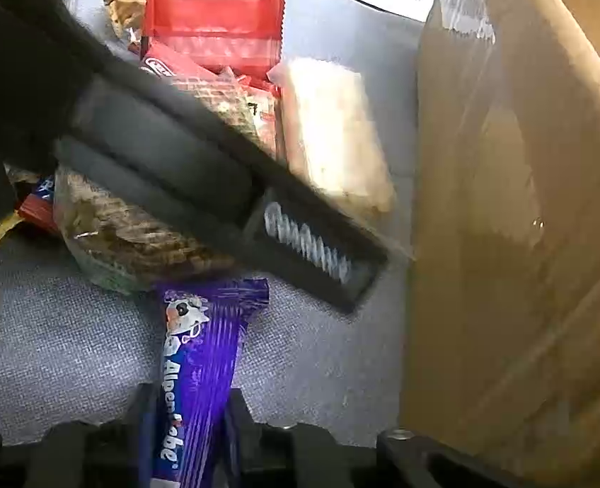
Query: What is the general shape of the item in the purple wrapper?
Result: Long and narrow, like a stick
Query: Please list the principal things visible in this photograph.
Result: The photograph shows a purple Alpenliebe wrapper, several other packaged items, a cardboard box, and black gripper parts on a grey surface.
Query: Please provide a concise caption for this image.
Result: Packaged snacks beside a cardboard box, viewed past a black gripper
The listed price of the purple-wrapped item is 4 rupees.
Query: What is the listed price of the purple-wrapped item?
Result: 4 rupees
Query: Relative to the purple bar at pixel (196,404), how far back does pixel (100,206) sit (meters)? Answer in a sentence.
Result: The depth of pixel (100,206) exceeds that of the purple bar at pixel (196,404) by 0.039 m.
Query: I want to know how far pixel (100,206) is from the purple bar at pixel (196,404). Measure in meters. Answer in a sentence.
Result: Between pixel (100,206) and the purple bar at pixel (196,404), the distance is 0.076 m.
